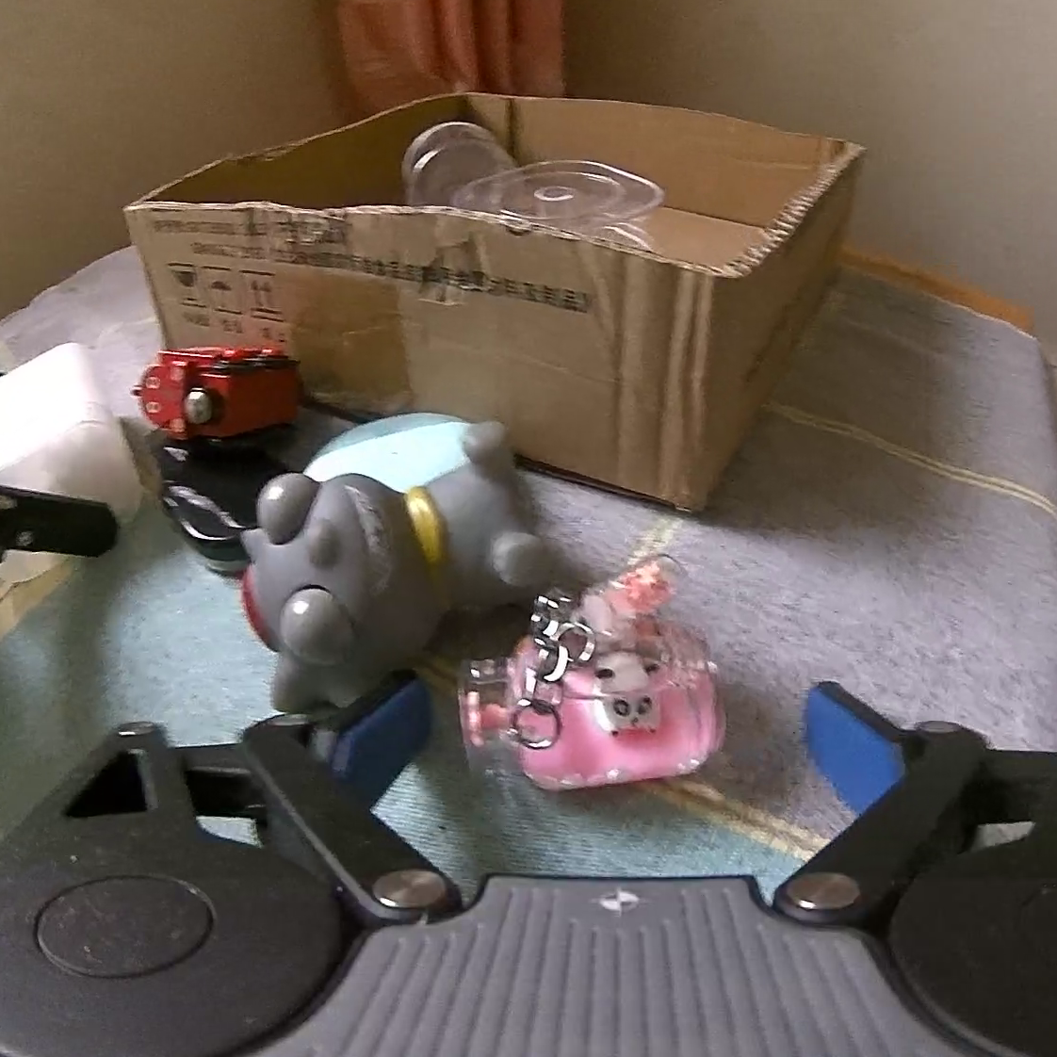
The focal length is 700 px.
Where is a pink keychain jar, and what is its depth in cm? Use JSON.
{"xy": [603, 694], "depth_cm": 13.1}
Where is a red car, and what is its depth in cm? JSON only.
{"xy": [195, 393], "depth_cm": 18.3}
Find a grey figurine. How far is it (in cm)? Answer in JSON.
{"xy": [357, 572], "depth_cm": 13.7}
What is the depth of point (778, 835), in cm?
13.8
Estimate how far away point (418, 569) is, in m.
0.146
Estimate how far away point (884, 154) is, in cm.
73.4
